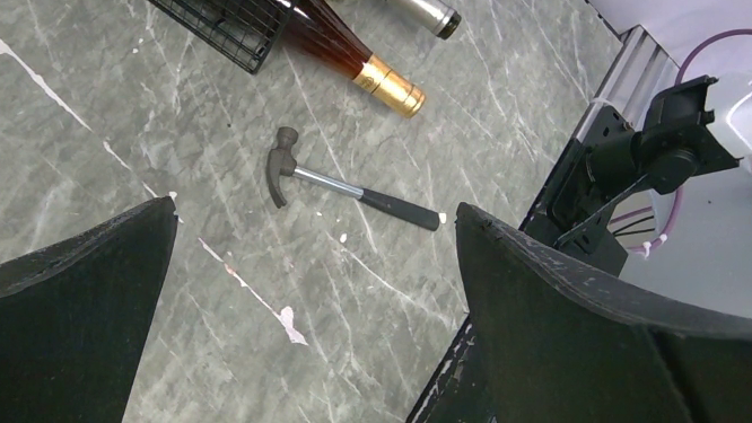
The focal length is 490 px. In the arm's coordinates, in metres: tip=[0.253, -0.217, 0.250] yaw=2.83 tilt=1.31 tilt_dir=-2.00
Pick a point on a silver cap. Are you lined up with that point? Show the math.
Silver cap: pixel (417, 3)
Spot straight below the gripper: (196, 296)
Gap right in the image: about 0.157 m
Gap up in the image: about 0.260 m
Image right, in the arm's axes = (cos(yaw), sin(yaw)) = (cos(2.83), sin(2.83)) = (-0.952, 0.307)
Image up, in the arm's axes = (-sin(yaw), cos(yaw)) = (-0.307, -0.952)
Move = gap right * image right + gap up * image up = 0.157 * (-0.952, 0.307) + 0.260 * (-0.307, -0.952) = (-0.229, -0.199) m
Goal = tip + move = (0.253, -0.217) + (-0.229, -0.199) = (0.024, -0.416) m
Distance to move = sqrt((-0.229)^2 + (-0.199)^2) = 0.303 m
Lined up (within 0.02 m)? 0.303 >= 0.02, so no
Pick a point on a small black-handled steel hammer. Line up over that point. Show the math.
Small black-handled steel hammer: pixel (342, 188)
Spot straight below the gripper: (196, 296)
Gap right in the image: about 0.109 m
Gap up in the image: about 0.094 m
Image right, in the arm's axes = (cos(yaw), sin(yaw)) = (cos(2.83), sin(2.83)) = (-0.952, 0.307)
Image up, in the arm's axes = (-sin(yaw), cos(yaw)) = (-0.307, -0.952)
Move = gap right * image right + gap up * image up = 0.109 * (-0.952, 0.307) + 0.094 * (-0.307, -0.952) = (-0.133, -0.056) m
Goal = tip + move = (0.253, -0.217) + (-0.133, -0.056) = (0.120, -0.273) m
Distance to move = sqrt((-0.133)^2 + (-0.056)^2) = 0.144 m
Lined up before moving (within 0.02 m)? 0.144 >= 0.02, so no
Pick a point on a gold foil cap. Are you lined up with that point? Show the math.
Gold foil cap: pixel (390, 86)
Spot straight below the gripper: (196, 296)
Gap right in the image: about 0.134 m
Gap up in the image: about 0.175 m
Image right, in the arm's axes = (cos(yaw), sin(yaw)) = (cos(2.83), sin(2.83)) = (-0.952, 0.307)
Image up, in the arm's axes = (-sin(yaw), cos(yaw)) = (-0.307, -0.952)
Move = gap right * image right + gap up * image up = 0.134 * (-0.952, 0.307) + 0.175 * (-0.307, -0.952) = (-0.181, -0.125) m
Goal = tip + move = (0.253, -0.217) + (-0.181, -0.125) = (0.072, -0.342) m
Distance to move = sqrt((-0.181)^2 + (-0.125)^2) = 0.220 m
Lined up (within 0.02 m)? 0.220 >= 0.02, so no
